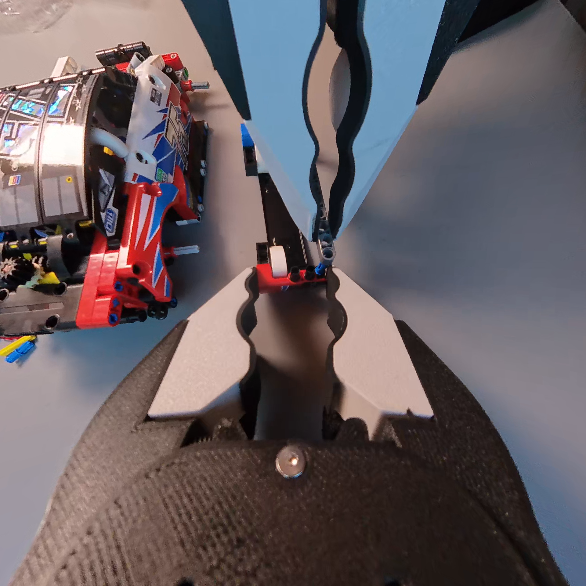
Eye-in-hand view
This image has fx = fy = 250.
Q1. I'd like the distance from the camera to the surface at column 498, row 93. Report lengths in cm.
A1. 17.9 cm.

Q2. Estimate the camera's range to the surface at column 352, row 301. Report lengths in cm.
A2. 10.4 cm.

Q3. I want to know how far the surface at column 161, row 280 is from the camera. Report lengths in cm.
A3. 12.9 cm.

